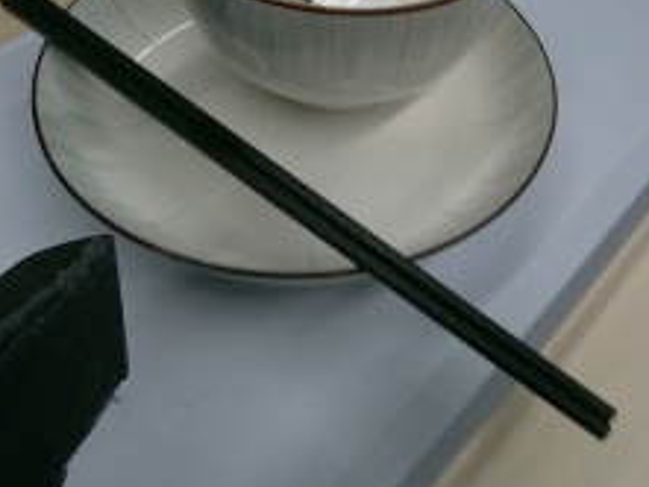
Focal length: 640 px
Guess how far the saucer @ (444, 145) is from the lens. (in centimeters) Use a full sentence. From the lens, the saucer @ (444, 145) is about 23.4 cm away.
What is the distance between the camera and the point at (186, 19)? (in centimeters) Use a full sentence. The z-distance from the camera to the point at (186, 19) is 25.8 cm.
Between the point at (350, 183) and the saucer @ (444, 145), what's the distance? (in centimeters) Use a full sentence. The 3D distance between the point at (350, 183) and the saucer @ (444, 145) comes to 3.9 cm.
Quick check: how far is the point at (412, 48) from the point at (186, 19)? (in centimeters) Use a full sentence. As the crow flies, the point at (412, 48) to the point at (186, 19) is 11.4 cm.
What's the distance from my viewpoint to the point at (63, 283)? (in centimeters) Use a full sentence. In camera coordinates, the point at (63, 283) has a depth of 7.8 cm.
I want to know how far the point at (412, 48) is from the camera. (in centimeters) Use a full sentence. The camera's distance to the point at (412, 48) comes out to 18.6 cm.
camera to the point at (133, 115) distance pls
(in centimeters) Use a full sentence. The camera sees the point at (133, 115) at a depth of 23.7 cm.
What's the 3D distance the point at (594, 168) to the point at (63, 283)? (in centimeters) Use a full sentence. The actual distance between the point at (594, 168) and the point at (63, 283) is close to 21.6 cm.
